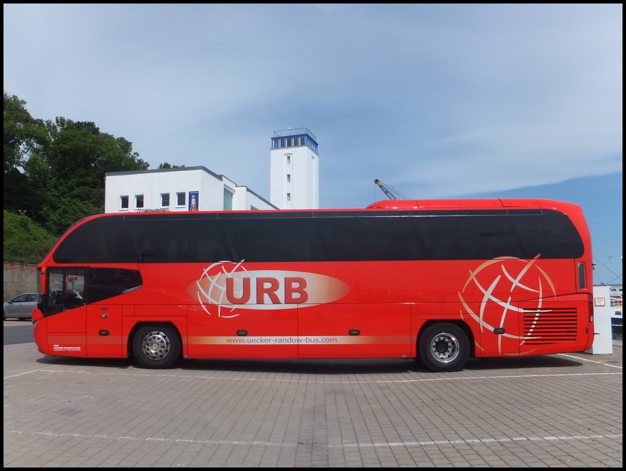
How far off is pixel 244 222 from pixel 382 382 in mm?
4493

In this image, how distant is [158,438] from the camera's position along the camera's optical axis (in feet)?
20.1

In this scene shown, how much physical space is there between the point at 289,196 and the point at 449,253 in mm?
61912

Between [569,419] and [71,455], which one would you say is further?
[569,419]

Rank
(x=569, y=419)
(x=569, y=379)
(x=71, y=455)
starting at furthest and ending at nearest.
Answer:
1. (x=569, y=379)
2. (x=569, y=419)
3. (x=71, y=455)

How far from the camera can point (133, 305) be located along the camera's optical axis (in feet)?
38.1

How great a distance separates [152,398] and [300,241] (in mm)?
4593

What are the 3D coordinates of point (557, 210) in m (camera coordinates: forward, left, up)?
(11.81, -5.48, 0.55)

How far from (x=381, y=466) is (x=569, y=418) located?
3297 millimetres

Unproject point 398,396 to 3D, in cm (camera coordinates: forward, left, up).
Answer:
(875, -142, -268)

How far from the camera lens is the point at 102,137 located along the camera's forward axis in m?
63.0

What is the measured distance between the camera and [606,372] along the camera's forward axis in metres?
11.0

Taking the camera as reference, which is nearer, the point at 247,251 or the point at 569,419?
the point at 569,419

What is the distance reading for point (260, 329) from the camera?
11.4 meters

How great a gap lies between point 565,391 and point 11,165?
181ft

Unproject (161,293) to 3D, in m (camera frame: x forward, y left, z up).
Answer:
(11.59, 3.32, -1.29)

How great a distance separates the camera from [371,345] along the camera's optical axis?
11344mm

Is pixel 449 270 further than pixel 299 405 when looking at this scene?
Yes

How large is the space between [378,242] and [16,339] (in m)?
13.7

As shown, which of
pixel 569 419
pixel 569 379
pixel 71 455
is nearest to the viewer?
pixel 71 455

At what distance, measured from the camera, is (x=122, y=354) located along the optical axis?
11688 millimetres

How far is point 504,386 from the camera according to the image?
9.48m

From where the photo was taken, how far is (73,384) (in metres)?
9.47
